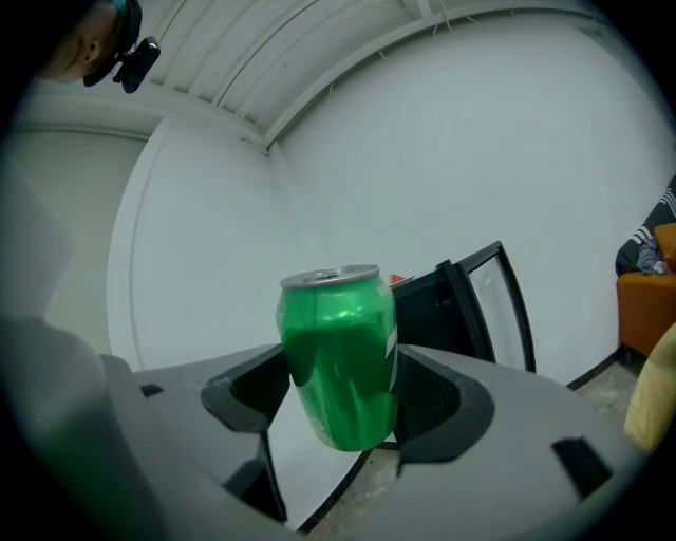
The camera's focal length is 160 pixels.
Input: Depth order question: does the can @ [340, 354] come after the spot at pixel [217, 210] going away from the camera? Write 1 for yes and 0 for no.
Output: 0
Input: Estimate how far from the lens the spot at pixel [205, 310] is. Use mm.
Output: 507 mm
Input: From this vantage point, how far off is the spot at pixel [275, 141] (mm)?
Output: 1265 mm
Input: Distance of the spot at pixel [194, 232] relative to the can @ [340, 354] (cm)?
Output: 86.8 cm
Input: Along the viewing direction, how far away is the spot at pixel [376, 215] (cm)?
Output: 86.7 cm
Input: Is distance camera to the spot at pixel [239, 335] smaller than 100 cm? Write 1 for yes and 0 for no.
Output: 1
